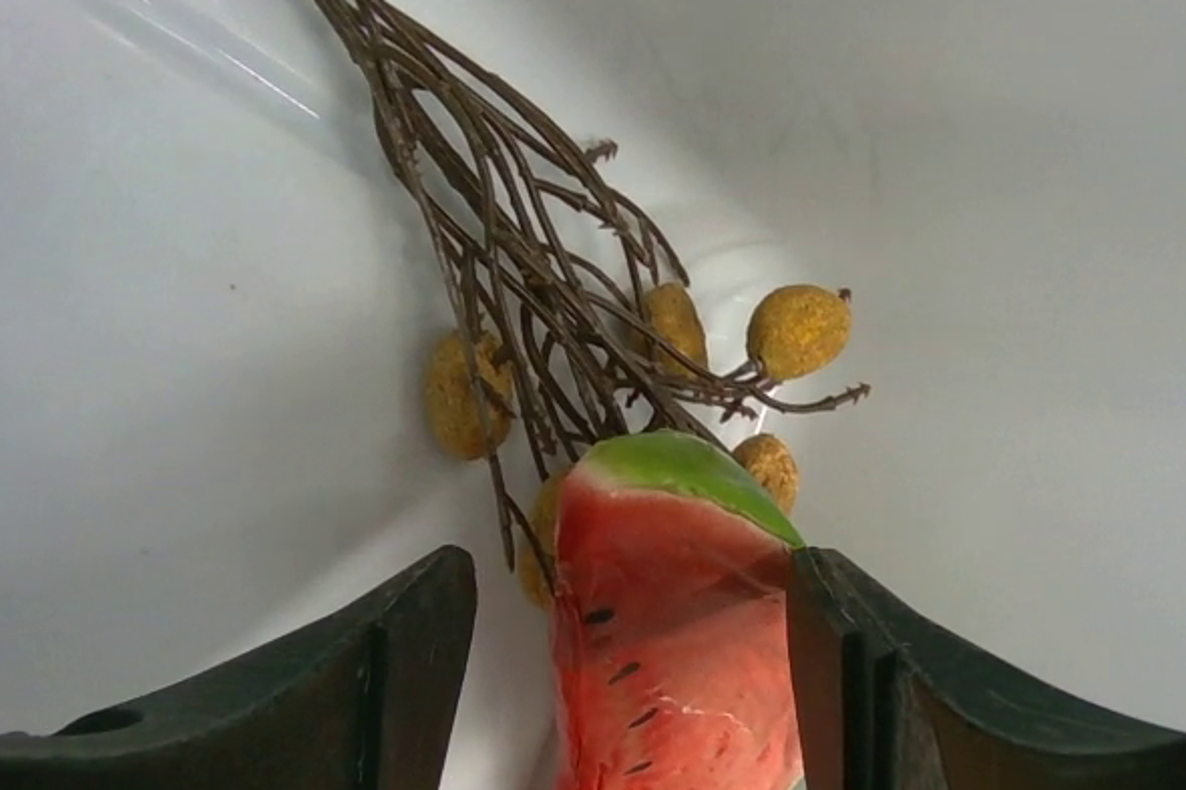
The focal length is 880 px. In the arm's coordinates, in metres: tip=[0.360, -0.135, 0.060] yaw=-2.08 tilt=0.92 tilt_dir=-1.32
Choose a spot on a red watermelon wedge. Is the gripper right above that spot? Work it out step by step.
Red watermelon wedge: pixel (678, 756)
Where the gripper would land: (628, 563)
Error right in the picture ≈ 0.016 m
Error up in the picture ≈ -0.049 m
Picture right, in the arm's axes = (cos(yaw), sin(yaw)) = (cos(-2.08), sin(-2.08)) = (-0.487, -0.873)
Picture up, in the arm's axes = (-sin(yaw), cos(yaw)) = (0.873, -0.487)
Move = error right × picture right + error up × picture up = 0.016 × (-0.487, -0.873) + (-0.049) × (0.873, -0.487) = (-0.051, 0.010) m
New position = tip + move = (0.360, -0.135) + (-0.051, 0.010) = (0.309, -0.125) m
Length of the move = √((-0.051)² + 0.010²) = 0.052 m
Lined up (within 0.02 m)? 0.052 ≥ 0.02, so no
